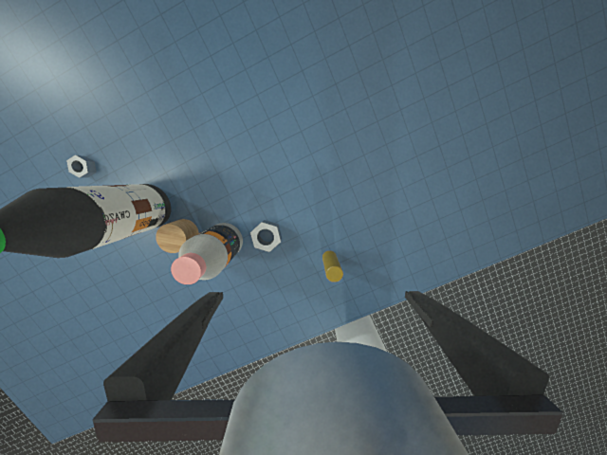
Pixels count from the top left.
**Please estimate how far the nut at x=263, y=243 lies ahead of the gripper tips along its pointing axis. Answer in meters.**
0.197m

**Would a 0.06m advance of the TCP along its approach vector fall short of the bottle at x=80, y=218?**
Yes

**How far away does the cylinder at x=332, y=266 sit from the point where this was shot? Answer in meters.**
0.285m

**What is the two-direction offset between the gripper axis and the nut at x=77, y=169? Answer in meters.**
Left 0.317m; up 0.074m

